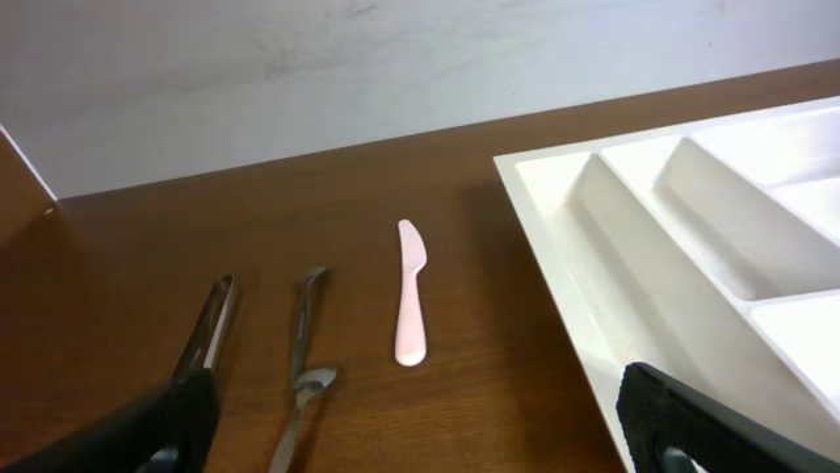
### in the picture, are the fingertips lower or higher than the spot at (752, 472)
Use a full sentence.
In the picture, the fingertips appear higher than the spot at (752, 472).

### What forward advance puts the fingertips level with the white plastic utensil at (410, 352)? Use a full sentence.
The approach-axis offset between the TCP and the white plastic utensil at (410, 352) is 0.162 metres.

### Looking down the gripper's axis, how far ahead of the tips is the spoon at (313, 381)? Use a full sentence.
Measured along the approach axis, the fingertips are short of the spoon at (313, 381) by 0.147 metres.

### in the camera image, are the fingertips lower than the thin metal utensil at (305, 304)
Yes.

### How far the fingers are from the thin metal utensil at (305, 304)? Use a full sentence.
From the fingertips, the distance to the thin metal utensil at (305, 304) comes to 0.280 metres.

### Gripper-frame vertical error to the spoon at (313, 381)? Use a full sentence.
The up/down move of the end effector in its own frame that lines it up with the spoon at (313, 381) is 0.144 metres down.

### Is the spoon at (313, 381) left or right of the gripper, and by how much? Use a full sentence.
In the left-right direction, the spoon at (313, 381) is displaced from the claw by 0.074 metres left.

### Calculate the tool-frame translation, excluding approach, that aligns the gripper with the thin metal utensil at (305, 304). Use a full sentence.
The in-plane displacement from the gripper axis to the thin metal utensil at (305, 304) amounts to 0.098 metres left and 0.135 metres down.

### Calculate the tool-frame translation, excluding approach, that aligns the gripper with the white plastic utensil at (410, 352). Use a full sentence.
In the tool frame, pointing the fingers straight at the white plastic utensil at (410, 352) calls for a shift of 0.008 metres left and 0.132 metres down.

